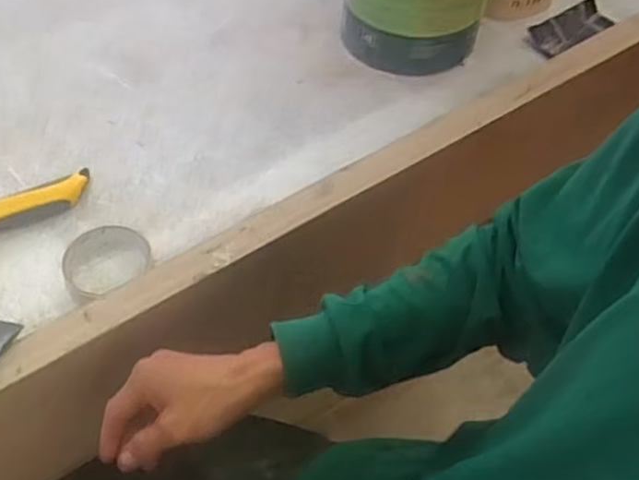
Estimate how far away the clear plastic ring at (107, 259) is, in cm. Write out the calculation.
Edge pixels: (64, 280), (147, 240)
Physical size ~ 8.6 cm
Apparent size = sqrt((147 - 64)**2 + (280 - 240)**2) = 92 px
Focal length ~ 690 px
Depth = focal length * physical size / apparent size = 690 * 8.6 / 92 = 64.5 cm
